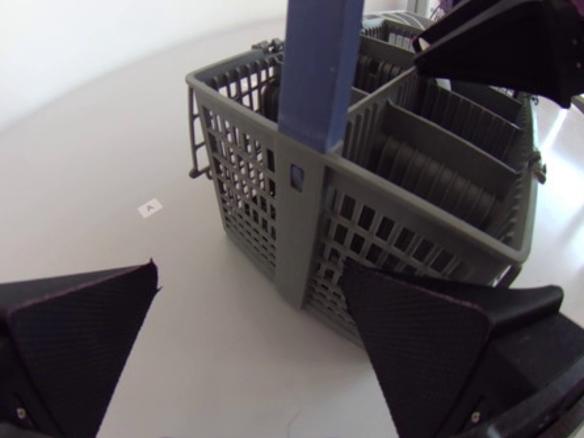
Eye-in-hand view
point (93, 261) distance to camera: 18.4 cm
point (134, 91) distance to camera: 36.2 cm
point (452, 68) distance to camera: 11.7 cm
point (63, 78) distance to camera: 36.2 cm
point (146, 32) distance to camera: 43.6 cm
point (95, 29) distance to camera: 35.5 cm
